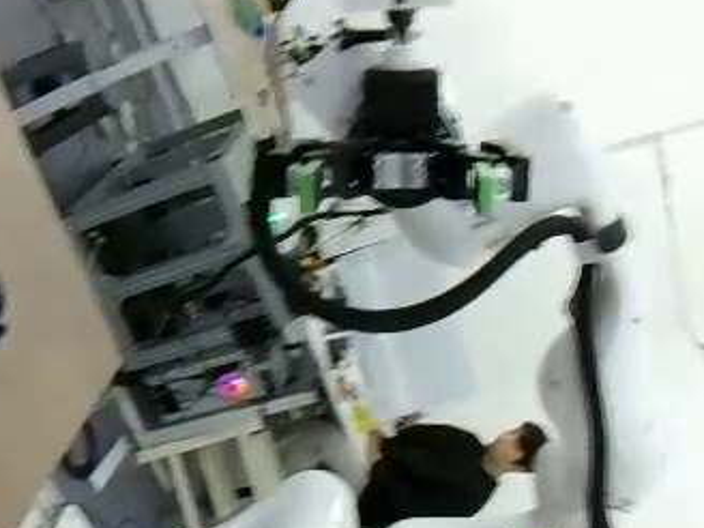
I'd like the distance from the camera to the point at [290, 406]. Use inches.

About 101 in from the camera.

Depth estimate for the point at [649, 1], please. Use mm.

Close to 3440 mm.

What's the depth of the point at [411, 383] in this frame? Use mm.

Close to 2474 mm.

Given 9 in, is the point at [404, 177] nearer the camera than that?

no

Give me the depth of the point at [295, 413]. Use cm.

265 cm.

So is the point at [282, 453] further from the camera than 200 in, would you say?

no

